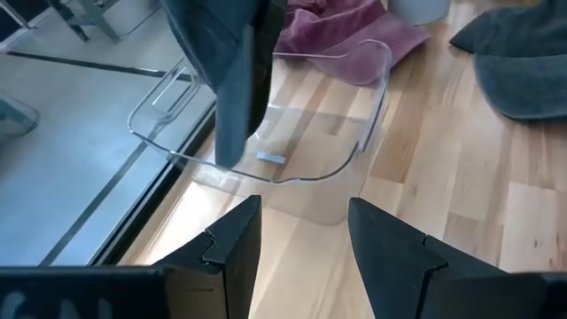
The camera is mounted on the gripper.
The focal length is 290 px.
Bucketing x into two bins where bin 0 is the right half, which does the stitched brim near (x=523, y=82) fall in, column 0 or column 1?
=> column 0
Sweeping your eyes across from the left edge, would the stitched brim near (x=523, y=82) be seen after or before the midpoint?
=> after
